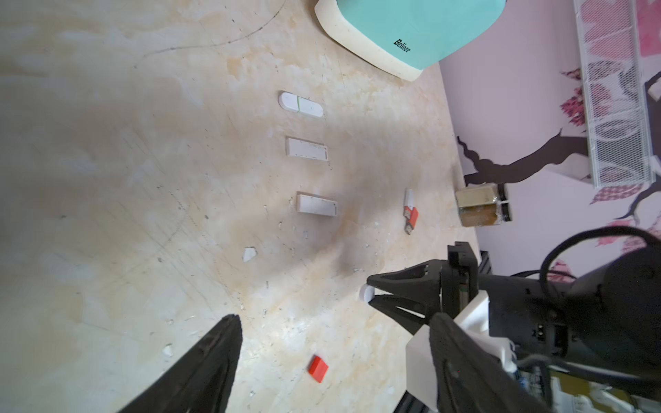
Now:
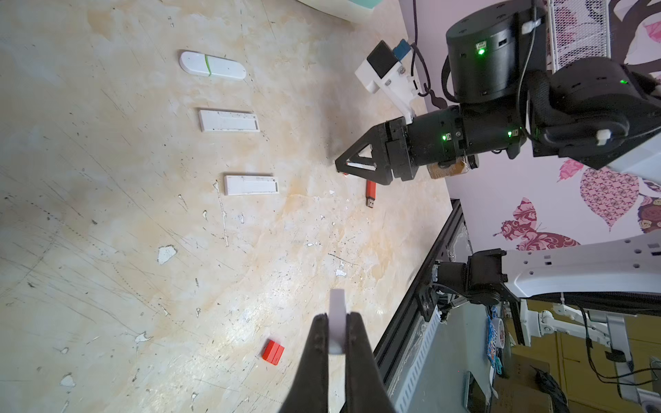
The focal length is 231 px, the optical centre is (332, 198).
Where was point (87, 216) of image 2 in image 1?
[203, 211]
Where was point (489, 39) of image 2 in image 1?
moved
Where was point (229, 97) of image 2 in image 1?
[308, 130]
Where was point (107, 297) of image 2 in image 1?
[204, 282]
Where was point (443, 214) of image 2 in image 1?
hidden
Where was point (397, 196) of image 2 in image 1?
[432, 237]
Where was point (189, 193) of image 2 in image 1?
[271, 205]
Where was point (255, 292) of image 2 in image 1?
[309, 305]
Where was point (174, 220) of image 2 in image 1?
[258, 226]
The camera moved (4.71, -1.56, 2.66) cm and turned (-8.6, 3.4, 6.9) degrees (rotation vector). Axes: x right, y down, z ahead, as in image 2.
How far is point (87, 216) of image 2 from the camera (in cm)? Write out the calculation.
Same point in image 1: (203, 211)
Lens distortion: small
With the camera's turn undone = (203, 211) rotated by (8.6, -3.4, -6.9) degrees = (185, 193)
Parallax in x = 185 - 87 = 98 px
Pixels from centre = 185 - 332 = -147 px
Depth = (focal length * move right - pixels from centre * move ahead) / parallax = (231 * 4.71 - (-147) * 2.66) / 98 = (1088.01 - (-391.02)) / 98 = 1479.03 / 98 = 15.1 cm
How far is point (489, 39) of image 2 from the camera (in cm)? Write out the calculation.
Same point in image 1: it moved, so can't triangulate
Depth by eye ≈ 20.0 cm
